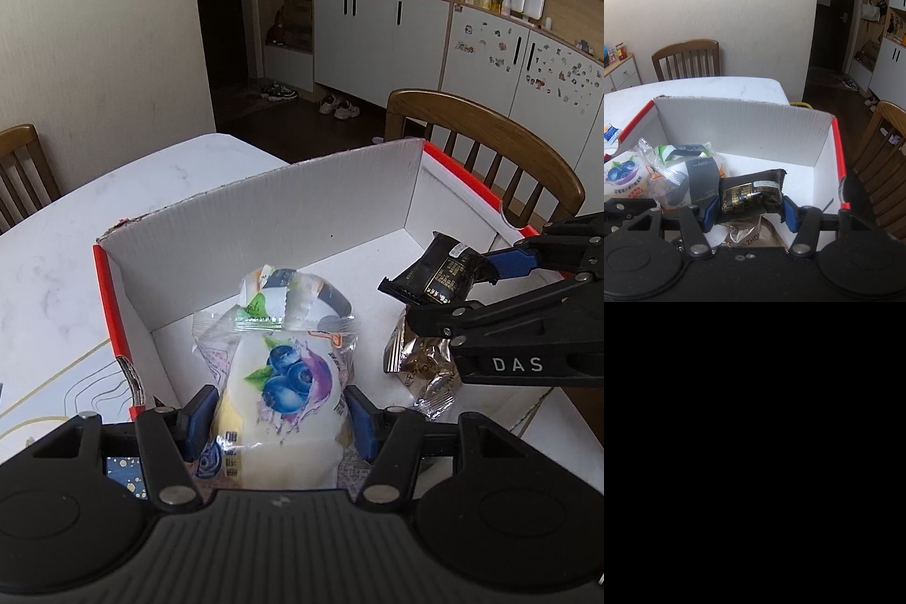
**Question:** The table seen at (51, 261) — depth?
**Answer:** 33.2 centimeters

**Question:** Is the separation between the brown foil packet seen at (418, 367) and the camera under 31 centimeters?
**Answer:** yes

**Question:** Tell me how far into the scene the white cardboard box seen at (265, 223) sits, measured from the camera.
**Answer:** 26.0 centimeters

**Question:** I'd like to know which is nearer the camera: point (320, 75) or point (495, 232).
**Answer:** point (495, 232)

**Question:** Say which is nearer to the lens: point (35, 423) or point (506, 345).
**Answer:** point (506, 345)

**Question:** Estimate, in the real 3D scene, the distance from point (495, 232) to the table seen at (51, 261).
**Answer:** 45.8 centimeters

**Question:** Which object lies further away from the lens, point (78, 244) or point (182, 56)?
**Answer:** point (182, 56)

**Question:** distance camera point (34, 223)
**Answer:** 37.7 centimeters

